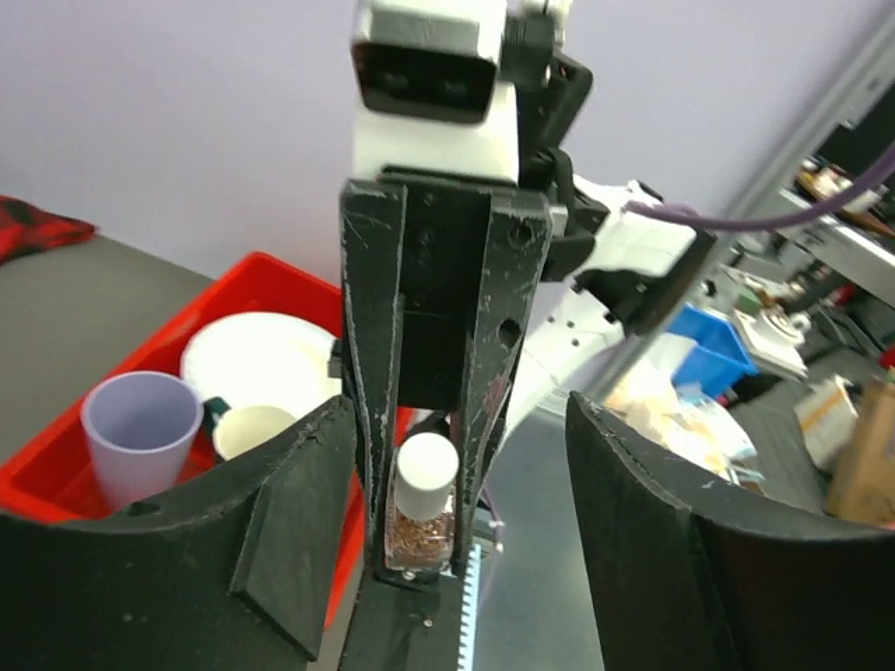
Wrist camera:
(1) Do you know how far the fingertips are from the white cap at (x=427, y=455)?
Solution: approx. 16 millimetres
